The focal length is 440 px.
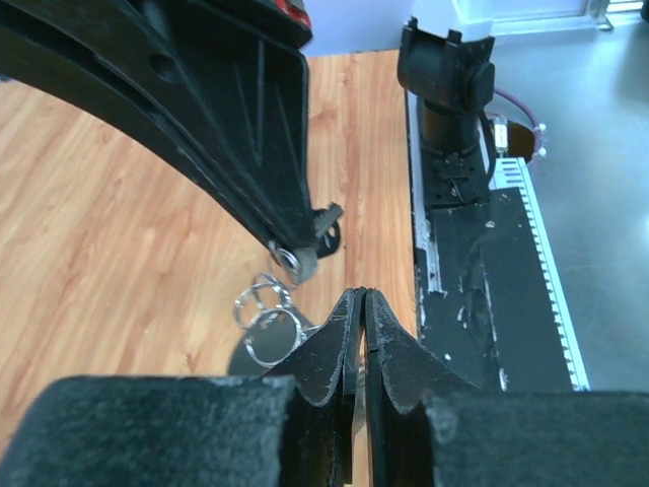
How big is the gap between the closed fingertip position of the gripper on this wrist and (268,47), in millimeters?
103

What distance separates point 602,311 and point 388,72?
0.449 m

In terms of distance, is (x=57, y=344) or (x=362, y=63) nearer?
(x=57, y=344)

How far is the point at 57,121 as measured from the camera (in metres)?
0.697

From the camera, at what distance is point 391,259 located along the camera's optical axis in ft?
1.433

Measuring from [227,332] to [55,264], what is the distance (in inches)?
9.25

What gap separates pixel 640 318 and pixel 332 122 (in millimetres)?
421

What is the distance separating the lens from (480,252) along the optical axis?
41.7cm

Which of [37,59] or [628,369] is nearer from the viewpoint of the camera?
[37,59]

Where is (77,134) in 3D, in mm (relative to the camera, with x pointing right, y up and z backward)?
(-356, 158, -667)

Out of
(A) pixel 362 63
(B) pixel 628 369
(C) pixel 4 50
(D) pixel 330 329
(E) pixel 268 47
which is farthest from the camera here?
(A) pixel 362 63

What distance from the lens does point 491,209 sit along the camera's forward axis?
1.462 ft

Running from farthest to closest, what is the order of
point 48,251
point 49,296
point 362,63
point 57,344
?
point 362,63 → point 48,251 → point 49,296 → point 57,344

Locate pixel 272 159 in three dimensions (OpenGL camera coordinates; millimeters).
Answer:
(-20, 32, -172)

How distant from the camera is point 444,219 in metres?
0.452

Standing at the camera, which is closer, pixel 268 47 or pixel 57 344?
pixel 268 47

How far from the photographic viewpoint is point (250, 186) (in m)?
0.163

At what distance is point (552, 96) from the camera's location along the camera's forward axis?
543 millimetres

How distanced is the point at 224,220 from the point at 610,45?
0.591 metres

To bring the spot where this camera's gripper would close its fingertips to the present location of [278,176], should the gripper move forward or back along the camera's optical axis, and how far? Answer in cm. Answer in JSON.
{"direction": "forward", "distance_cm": 2.4}

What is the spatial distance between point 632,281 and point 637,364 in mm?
81

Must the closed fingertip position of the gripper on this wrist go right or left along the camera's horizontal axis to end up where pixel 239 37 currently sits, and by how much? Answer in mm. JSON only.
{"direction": "left", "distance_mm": 43}

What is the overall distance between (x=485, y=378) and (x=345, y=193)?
255 mm

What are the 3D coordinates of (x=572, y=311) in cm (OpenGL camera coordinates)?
(21.8, -6.0, -36.4)

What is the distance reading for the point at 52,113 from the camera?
716 mm

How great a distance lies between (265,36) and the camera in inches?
6.66

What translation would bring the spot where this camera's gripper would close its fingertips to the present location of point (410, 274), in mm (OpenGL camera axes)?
(71, -11, -274)
